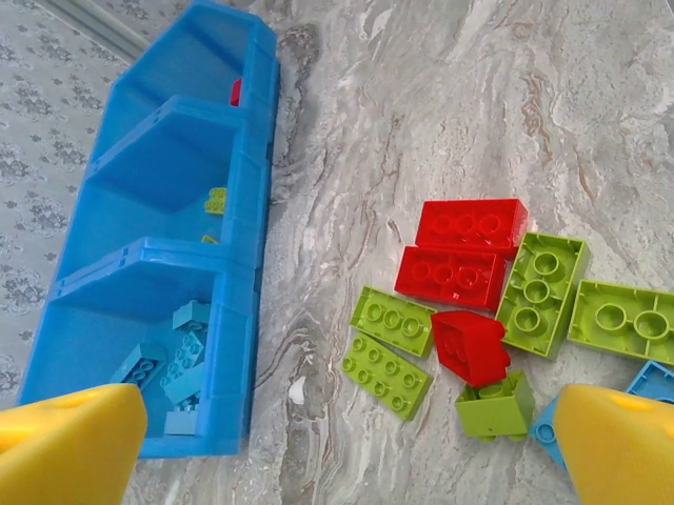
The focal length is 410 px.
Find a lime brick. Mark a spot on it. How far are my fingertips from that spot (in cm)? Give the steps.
Where the fingertips would meet: pixel (347, 408), depth ≈ 9.3 cm
Lime brick: pixel (390, 318), depth ≈ 28.9 cm
Forward = object depth - fingertip depth = 28.9 - 9.3 = 19.6 cm
Right of the fingertips ≈ 3.2 cm
Down from the fingertips ≈ 1.0 cm
Total distance = √(forward² + right² + down²) = √(19.6² + 3.2² + 1.0²) = 19.9 cm
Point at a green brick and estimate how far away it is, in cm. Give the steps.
Pixel: (396, 383)
Edges: (373, 394), (398, 356)
Apparent span = √((398 - 373)² + (394 - 356)²) = 45 px
Physical span ≈ 3.0 cm
Depth = focal length · physical span / apparent span = 410 · 3.0 / 45 = 27.3 cm
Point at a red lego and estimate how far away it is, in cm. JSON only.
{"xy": [469, 225], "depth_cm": 26.0}
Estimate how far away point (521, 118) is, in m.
0.283
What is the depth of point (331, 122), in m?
0.414
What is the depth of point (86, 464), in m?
0.075
